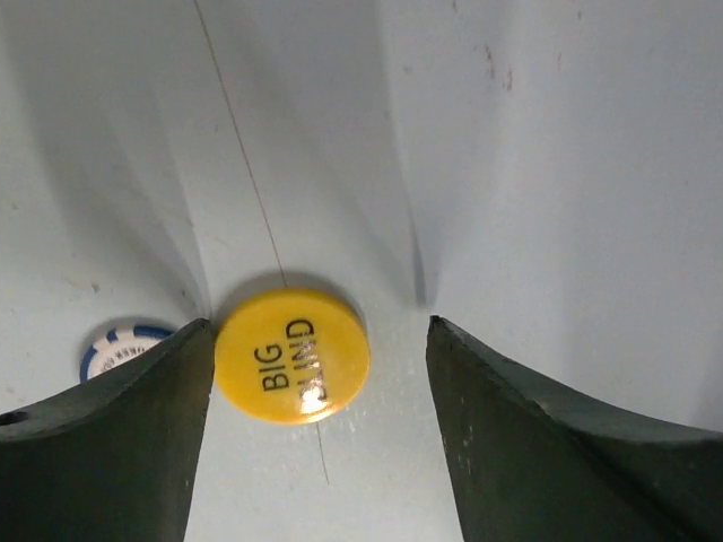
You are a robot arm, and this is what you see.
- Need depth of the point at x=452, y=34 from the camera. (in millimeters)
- 122 millimeters
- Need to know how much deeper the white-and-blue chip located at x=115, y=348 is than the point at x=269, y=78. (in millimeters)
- 26 millimeters
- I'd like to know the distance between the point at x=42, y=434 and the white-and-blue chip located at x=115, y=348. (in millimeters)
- 94 millimeters
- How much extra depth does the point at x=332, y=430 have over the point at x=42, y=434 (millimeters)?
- 117 millimeters
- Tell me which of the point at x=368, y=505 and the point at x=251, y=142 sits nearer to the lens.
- the point at x=251, y=142
